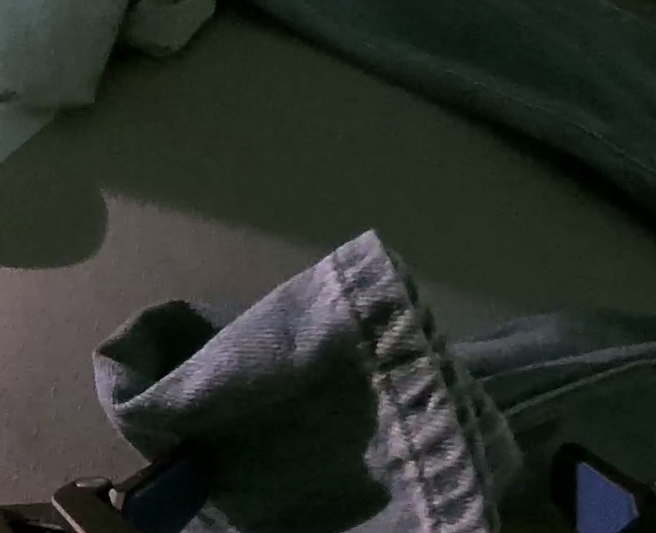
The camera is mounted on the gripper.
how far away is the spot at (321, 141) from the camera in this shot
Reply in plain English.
Estimated at 244 millimeters.
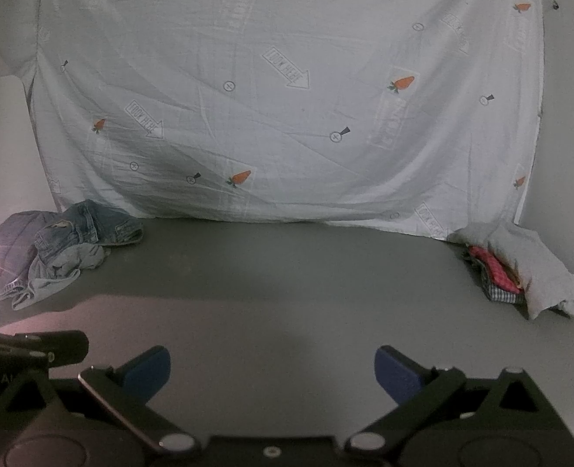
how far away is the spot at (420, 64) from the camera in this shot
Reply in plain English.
Estimated at 659 millimeters.
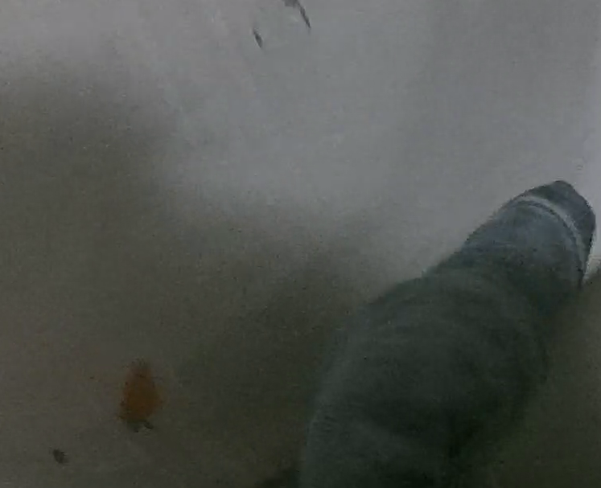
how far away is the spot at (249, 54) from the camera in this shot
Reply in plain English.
Estimated at 318 millimeters.
